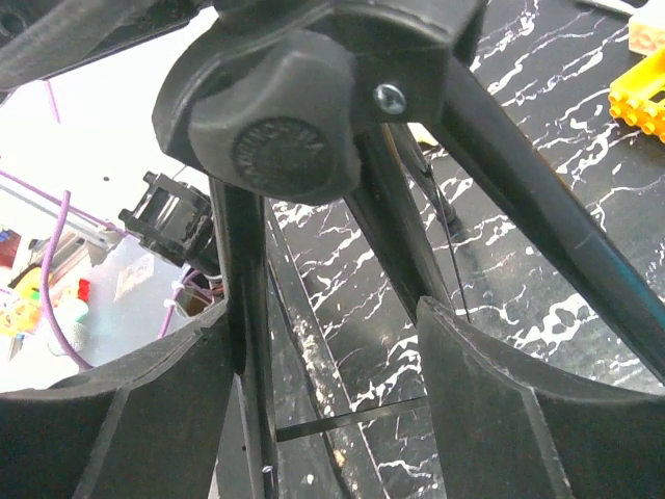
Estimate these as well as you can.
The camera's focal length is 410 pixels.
**Quick one: depth of point (238,265)?**
0.107 m

**How far is point (144,199) from point (506,141)?**
0.410 m

**I need to know which is nearer the camera, point (506,141) or point (186,210).**
Point (506,141)

